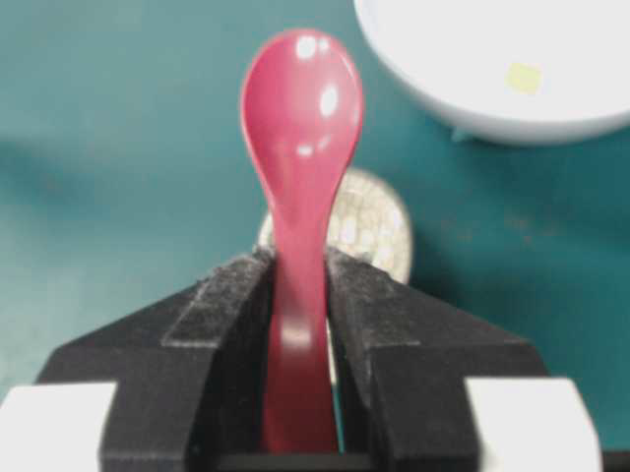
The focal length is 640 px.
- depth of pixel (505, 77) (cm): 30
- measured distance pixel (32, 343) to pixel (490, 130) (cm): 22
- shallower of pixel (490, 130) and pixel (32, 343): pixel (490, 130)
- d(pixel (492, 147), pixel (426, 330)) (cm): 23
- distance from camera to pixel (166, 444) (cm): 7
